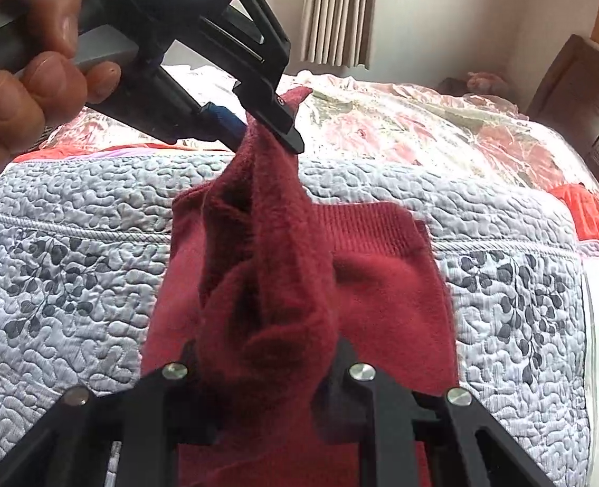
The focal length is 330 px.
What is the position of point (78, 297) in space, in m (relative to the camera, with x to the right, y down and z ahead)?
(-0.253, 0.065, 0.307)

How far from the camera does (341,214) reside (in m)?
0.36

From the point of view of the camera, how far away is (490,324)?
297mm

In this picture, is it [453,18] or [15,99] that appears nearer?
[15,99]

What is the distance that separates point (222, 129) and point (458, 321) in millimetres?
283

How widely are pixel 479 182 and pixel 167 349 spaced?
0.44 meters

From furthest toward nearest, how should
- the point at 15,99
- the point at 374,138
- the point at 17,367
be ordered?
the point at 374,138 → the point at 17,367 → the point at 15,99

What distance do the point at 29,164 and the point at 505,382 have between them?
2.600ft

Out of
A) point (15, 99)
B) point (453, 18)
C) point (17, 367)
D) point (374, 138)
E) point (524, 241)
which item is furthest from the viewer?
point (453, 18)

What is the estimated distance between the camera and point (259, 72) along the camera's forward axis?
14.9 centimetres

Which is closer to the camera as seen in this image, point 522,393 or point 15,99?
point 15,99

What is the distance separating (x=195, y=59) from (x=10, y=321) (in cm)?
173.1

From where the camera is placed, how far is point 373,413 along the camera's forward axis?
0.221 feet

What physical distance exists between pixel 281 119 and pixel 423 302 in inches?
8.93

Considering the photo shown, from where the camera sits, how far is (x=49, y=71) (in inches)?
2.68

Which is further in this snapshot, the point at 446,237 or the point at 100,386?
the point at 446,237

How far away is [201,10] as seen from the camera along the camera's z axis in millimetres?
109

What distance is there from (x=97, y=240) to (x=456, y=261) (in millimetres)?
431

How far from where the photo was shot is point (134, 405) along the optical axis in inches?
2.50

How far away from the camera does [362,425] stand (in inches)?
2.70

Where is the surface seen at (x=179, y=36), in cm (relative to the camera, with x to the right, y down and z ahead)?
(-5.3, -9.5, 11.9)

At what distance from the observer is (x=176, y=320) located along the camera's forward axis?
25.0 centimetres

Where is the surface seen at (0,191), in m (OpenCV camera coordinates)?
(-0.511, -0.086, 0.372)
